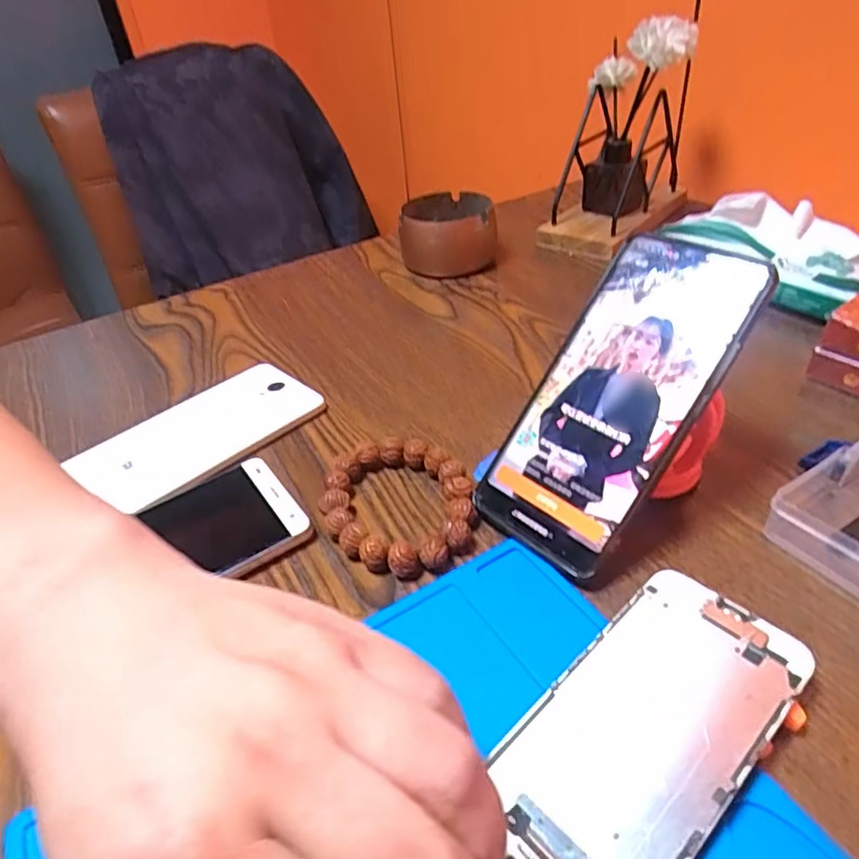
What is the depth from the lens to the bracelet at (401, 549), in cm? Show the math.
Opposite edges: (319, 510), (475, 510)
True size parallel to the image plane ≈ 8.1 cm
Size in pixels = 475 − 319 = 156 px
Focal length ≈ 620 px
Depth = focal length × true size ÷ size in pixels = 620 × 8.1 ÷ 156 = 32.2 cm
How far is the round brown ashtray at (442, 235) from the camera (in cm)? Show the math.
Opposite edges: (398, 234), (497, 234)
True size parallel to the image plane ≈ 9.0 cm
Size in pixels = 497 − 398 = 99 px
Depth = focal length × true size ÷ size in pixels = 620 × 9.0 ÷ 99 = 56.4 cm
